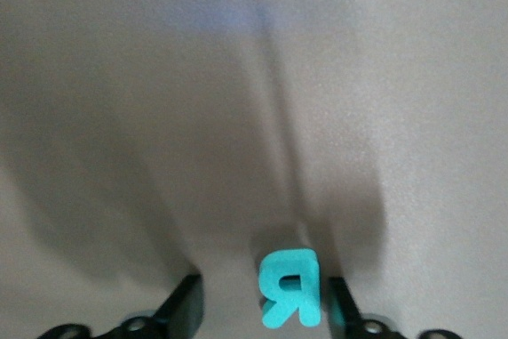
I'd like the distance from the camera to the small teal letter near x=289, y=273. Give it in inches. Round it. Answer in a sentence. Looking through the camera, the small teal letter near x=289, y=273 is about 5in away.
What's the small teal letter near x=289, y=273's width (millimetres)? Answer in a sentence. The physical width of the small teal letter near x=289, y=273 comes out to 24mm.
